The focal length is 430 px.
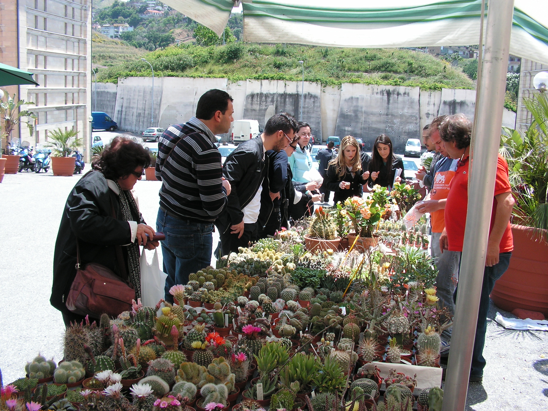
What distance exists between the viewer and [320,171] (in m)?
7.03

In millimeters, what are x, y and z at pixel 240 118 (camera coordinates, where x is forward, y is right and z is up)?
(44781, -3526, 9043)

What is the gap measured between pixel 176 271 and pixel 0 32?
21392 millimetres

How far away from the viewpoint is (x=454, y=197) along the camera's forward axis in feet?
9.07

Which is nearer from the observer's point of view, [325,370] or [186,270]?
[325,370]

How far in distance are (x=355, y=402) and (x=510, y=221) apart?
129 inches

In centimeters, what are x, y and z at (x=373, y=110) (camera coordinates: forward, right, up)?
(4153, 960, 917)

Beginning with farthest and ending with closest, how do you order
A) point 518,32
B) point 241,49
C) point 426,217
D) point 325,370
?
point 241,49 → point 426,217 → point 518,32 → point 325,370

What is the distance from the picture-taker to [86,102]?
25312mm

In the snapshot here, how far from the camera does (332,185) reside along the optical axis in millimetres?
5582

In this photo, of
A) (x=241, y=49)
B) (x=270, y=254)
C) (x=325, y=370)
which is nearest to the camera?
(x=325, y=370)

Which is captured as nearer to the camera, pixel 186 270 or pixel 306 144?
pixel 186 270

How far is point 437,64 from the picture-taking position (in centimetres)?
5125

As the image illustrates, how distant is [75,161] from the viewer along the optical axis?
639 inches

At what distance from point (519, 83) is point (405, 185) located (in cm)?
1459

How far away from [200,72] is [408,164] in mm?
37911

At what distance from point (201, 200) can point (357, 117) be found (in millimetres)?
40545

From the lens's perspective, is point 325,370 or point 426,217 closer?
point 325,370

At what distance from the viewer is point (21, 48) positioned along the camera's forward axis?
1967cm

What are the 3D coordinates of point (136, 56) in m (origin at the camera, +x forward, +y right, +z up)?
(78.00, -24.86, 26.99)

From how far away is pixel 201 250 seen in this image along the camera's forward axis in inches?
122

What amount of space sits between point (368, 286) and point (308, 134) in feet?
10.4

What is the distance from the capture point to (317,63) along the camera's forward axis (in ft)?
176
